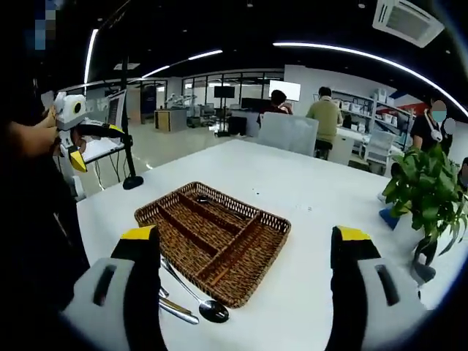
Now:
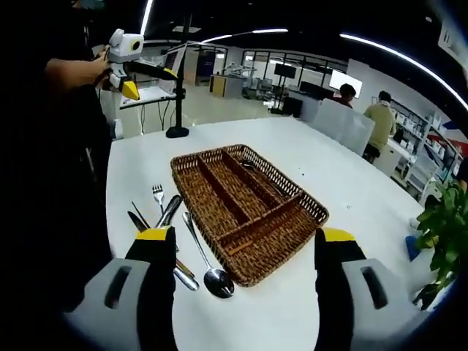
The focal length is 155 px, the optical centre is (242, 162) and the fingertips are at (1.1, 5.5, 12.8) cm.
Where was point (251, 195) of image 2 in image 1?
[214, 228]
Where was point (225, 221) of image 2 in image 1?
[198, 258]
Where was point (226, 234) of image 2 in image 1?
[202, 269]
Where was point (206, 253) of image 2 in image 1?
[192, 290]
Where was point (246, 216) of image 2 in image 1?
[214, 248]
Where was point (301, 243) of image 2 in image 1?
[271, 257]
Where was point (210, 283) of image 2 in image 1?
[205, 313]
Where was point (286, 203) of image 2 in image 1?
[247, 226]
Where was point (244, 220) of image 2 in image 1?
[214, 252]
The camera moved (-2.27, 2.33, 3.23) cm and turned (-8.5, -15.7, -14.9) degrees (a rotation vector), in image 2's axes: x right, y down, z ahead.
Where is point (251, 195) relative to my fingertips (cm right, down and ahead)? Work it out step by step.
In image 1: (214, 228)
Lens distortion: small
Corrected for the turn = (214, 228) rotated by (8.5, 15.7, 14.9) degrees = (245, 198)
Disparity in x = 245 − 251 = -6 px, too small to triangulate
Estimated depth ≈ 39.0 cm
Right of the camera ≈ 2.5 cm
Down from the camera ≈ 8.4 cm
Offset = (right, down, depth) − fingertips = (2.5, 8.4, 39.0) − (1.1, 5.5, 12.8) = (1.4, 2.9, 26.2) cm
Between the fingers? no
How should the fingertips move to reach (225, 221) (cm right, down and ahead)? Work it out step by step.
In image 1: (198, 258)
Lens distortion: too large to triangulate
Estimated depth ≈ 31.4 cm
Right of the camera ≈ -3.5 cm
Down from the camera ≈ 12.7 cm
Offset = (right, down, depth) − fingertips = (-3.5, 12.7, 31.4) − (1.1, 5.5, 12.8) = (-4.6, 7.2, 18.6) cm
Between the fingers? no
